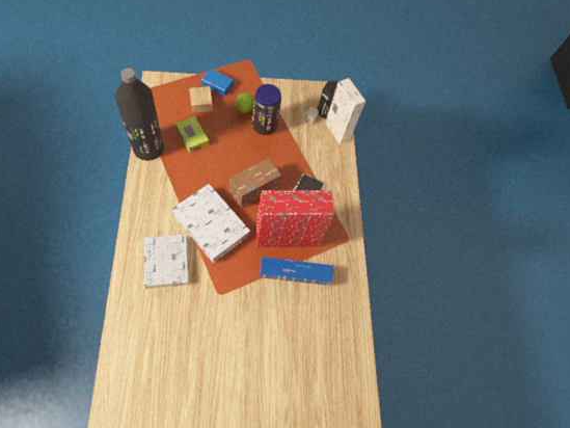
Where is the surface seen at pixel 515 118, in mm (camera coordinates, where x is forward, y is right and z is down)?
(2366, 1165, -481)

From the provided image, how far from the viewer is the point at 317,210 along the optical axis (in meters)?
1.070

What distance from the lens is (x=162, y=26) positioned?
7.783 feet

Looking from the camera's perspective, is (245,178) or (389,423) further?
(389,423)

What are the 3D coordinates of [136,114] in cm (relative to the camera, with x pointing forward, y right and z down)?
(111.8, -36.0, -24.0)

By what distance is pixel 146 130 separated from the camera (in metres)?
1.185

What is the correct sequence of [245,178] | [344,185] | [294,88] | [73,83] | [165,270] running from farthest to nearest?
[73,83], [294,88], [344,185], [245,178], [165,270]

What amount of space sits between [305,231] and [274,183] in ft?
0.636

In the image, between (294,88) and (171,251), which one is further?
(294,88)

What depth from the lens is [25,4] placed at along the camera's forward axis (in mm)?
2335

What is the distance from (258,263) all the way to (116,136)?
3.907ft

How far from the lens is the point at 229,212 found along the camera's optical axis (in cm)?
123.2

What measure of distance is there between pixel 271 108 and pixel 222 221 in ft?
1.109

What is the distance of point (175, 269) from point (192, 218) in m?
0.140

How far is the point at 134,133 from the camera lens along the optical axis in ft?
3.901

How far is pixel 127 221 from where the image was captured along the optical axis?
122.8cm

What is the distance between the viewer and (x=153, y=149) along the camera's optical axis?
4.159 ft

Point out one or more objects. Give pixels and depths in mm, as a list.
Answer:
- jar (266, 109): 1271 mm
- box (293, 217): 1072 mm
- block (200, 100): 1374 mm
